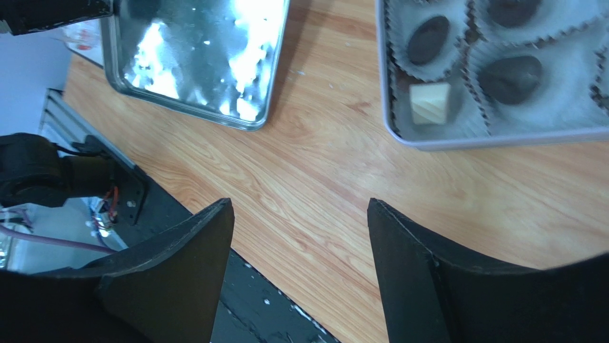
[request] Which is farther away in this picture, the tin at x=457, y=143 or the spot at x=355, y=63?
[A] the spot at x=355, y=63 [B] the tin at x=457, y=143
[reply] [A] the spot at x=355, y=63
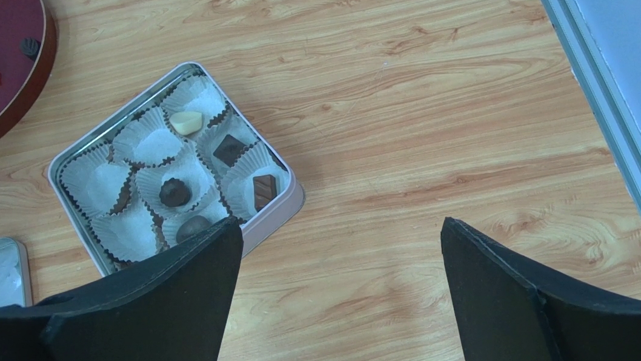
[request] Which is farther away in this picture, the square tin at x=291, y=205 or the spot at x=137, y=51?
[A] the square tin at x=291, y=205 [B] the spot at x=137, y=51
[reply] [B] the spot at x=137, y=51
